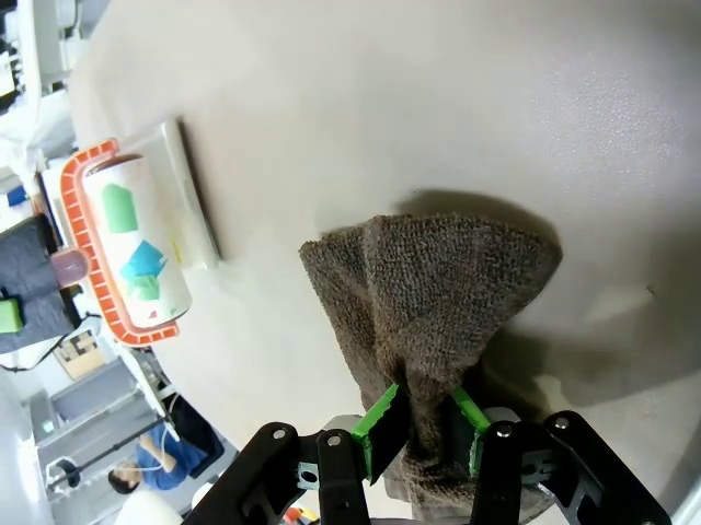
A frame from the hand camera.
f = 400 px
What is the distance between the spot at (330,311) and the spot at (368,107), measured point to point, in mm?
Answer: Estimated: 82 millimetres.
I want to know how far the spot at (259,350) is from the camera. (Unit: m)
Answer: Its depth is about 0.29 metres.
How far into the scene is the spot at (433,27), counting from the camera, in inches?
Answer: Its depth is about 4 inches.
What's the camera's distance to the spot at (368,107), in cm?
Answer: I'd estimate 13 centimetres.
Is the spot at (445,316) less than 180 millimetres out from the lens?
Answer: yes
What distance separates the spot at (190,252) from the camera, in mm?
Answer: Looks like 249 millimetres.
